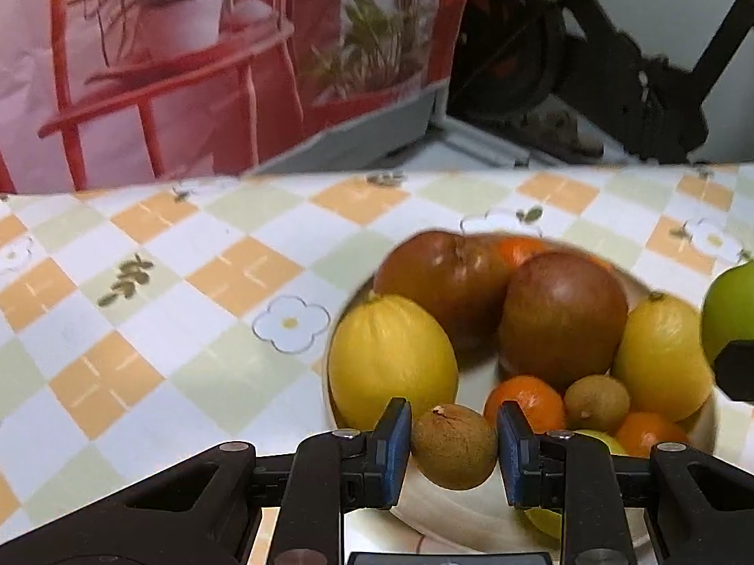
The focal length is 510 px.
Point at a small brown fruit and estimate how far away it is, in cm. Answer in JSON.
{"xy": [455, 446], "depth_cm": 14.0}
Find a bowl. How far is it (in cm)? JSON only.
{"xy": [700, 424], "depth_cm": 23.3}
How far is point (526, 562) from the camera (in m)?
0.062
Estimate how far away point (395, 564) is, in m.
0.061
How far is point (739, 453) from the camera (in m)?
0.245
